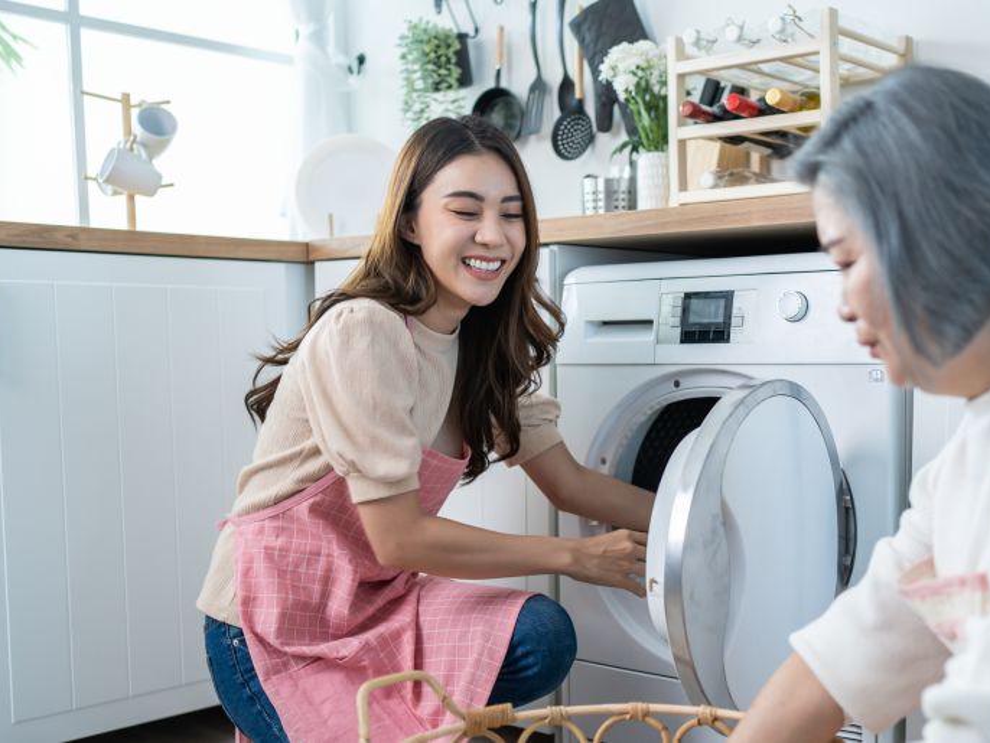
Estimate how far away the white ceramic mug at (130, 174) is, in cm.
248.2
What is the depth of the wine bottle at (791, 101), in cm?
181.0
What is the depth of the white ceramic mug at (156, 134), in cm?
256.6
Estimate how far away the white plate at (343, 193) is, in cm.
275.6
